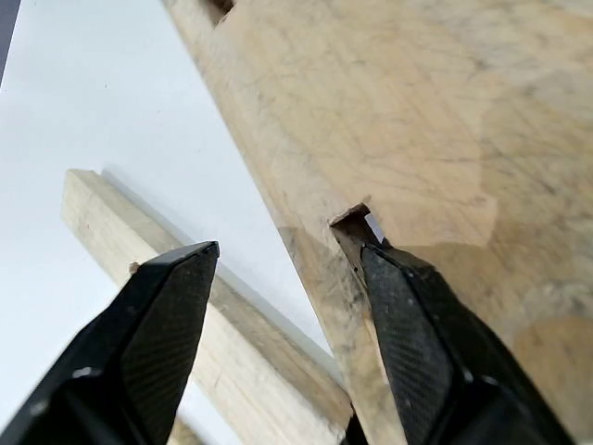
What is the depth value of the spot at pixel column 482, row 141 in centimeters? 8.4
farther from camera: the spot at pixel column 343, row 355 or the spot at pixel column 259, row 120? spot at pixel column 259, row 120
What depth does the camera see the spot at pixel column 242, row 407 at in centimeters? 11.0
